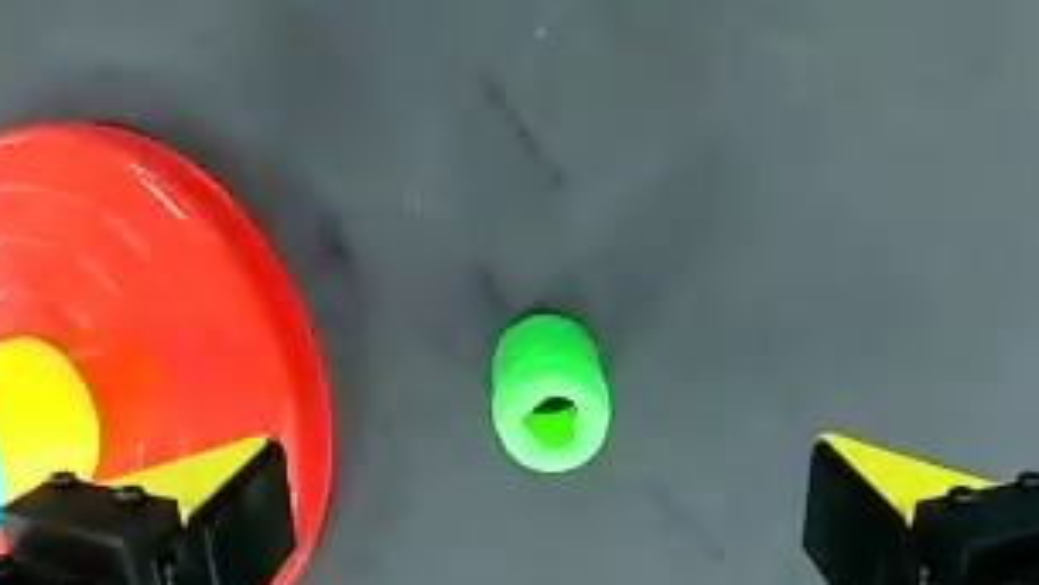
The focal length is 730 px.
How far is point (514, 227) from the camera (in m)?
0.192
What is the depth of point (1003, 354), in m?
0.196
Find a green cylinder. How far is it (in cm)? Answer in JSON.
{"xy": [551, 388], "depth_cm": 14.2}
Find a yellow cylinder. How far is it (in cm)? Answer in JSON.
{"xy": [25, 391], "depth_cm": 14.3}
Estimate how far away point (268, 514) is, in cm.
9.2
